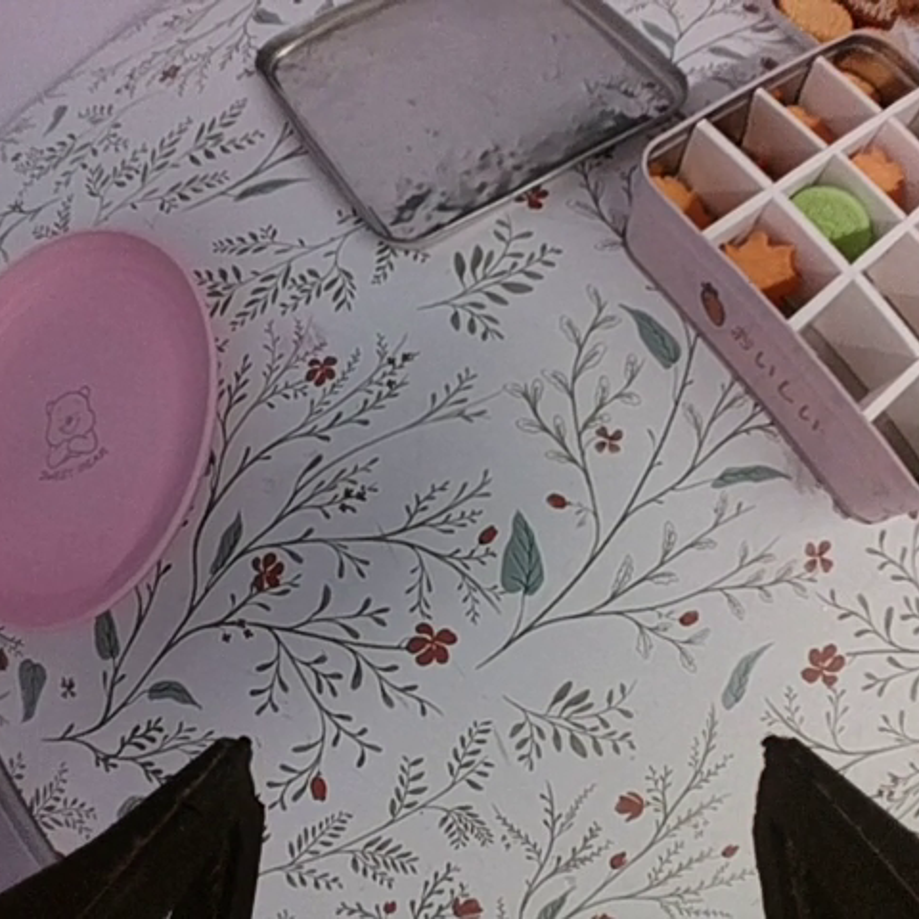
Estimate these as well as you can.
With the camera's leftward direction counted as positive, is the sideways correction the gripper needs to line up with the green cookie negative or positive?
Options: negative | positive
negative
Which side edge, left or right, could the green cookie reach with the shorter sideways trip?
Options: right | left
right
